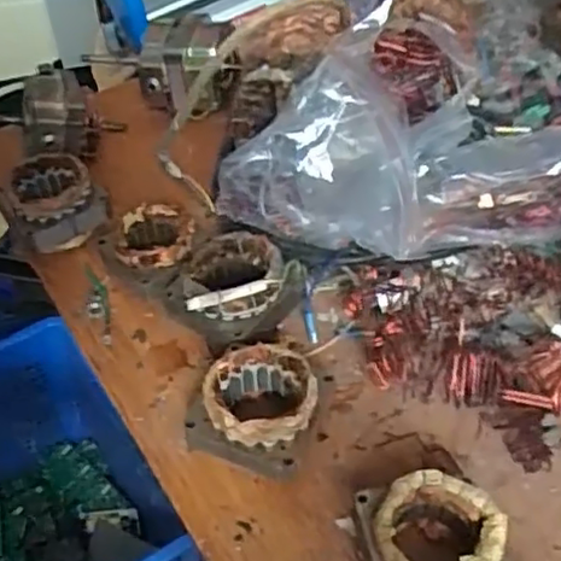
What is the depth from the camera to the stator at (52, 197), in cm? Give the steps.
Edge pixels: (56, 152), (56, 253)
True span across the line of sight ~ 8.8 cm
Span in the image = 253 - 152 = 101 px
Focal length ~ 740 px
Distance = focal length * true span / span in the image = 740 * 8.8 / 101 = 64.5 cm
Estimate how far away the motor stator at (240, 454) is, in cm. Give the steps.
Edge pixels: (187, 403), (326, 403)
True span across the line of sight ~ 9.3 cm
Span in the image = 326 - 187 = 139 px
Distance = focal length * true span / span in the image = 740 * 9.3 / 139 = 49.5 cm
